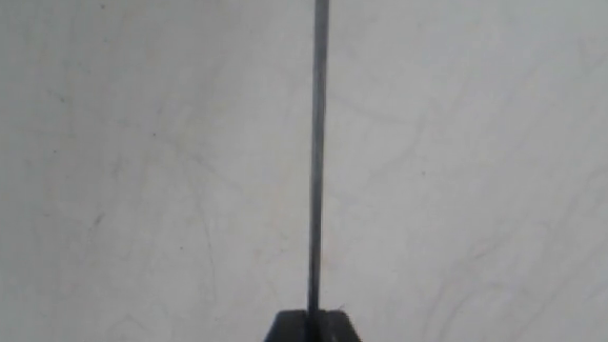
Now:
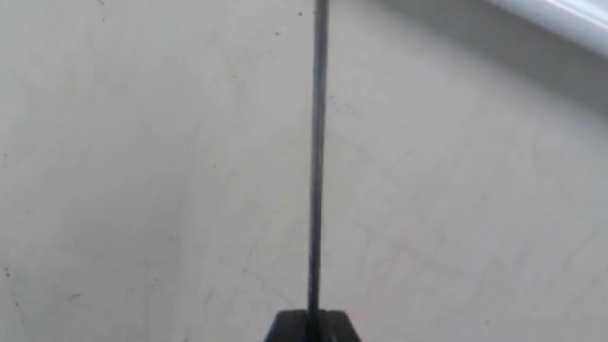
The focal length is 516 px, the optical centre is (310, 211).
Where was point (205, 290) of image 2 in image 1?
[112, 160]
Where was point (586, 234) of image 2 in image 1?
[533, 64]
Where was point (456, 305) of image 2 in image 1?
[391, 157]
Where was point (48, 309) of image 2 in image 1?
out of view
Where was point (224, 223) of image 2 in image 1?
[123, 78]
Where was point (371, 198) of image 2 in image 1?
[293, 36]
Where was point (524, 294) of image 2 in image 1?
[464, 139]
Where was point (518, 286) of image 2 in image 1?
[457, 131]
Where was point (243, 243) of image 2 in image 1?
[149, 101]
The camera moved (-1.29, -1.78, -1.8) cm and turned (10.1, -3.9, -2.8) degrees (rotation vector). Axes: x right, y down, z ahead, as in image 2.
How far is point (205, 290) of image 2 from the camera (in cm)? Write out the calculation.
In image 1: (112, 160)
Lens distortion: small
Without the rotation = (112, 160) rotated by (-10.1, 3.9, 2.8) degrees = (152, 243)
Disparity in x = 152 - 205 = -53 px
Pixels from centre = 152 - 310 = -158 px
Depth = (focal length × move right - pixels from centre × move ahead) / disparity = (516 × (-1.29) - (-158) × (-1.8)) / (-53) = (-665.64 - 284.4) / (-53) = -950.04 / (-53) = 17.9 cm
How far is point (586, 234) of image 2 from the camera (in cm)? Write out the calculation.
In image 1: (533, 64)
Lens distortion: small
Without the rotation = (533, 64) rotated by (-10.1, 3.9, 2.8) degrees = (573, 167)
Disparity in y = 167 - 234 = -67 px
Pixels from centre = 167 - 211 = -44 px
Depth = (focal length × move down - pixels from centre × move ahead) / disparity = (516 × (-1.78) - (-44) × (-1.8)) / (-67) = (-918.48 - 79.2) / (-67) = -997.68 / (-67) = 14.9 cm
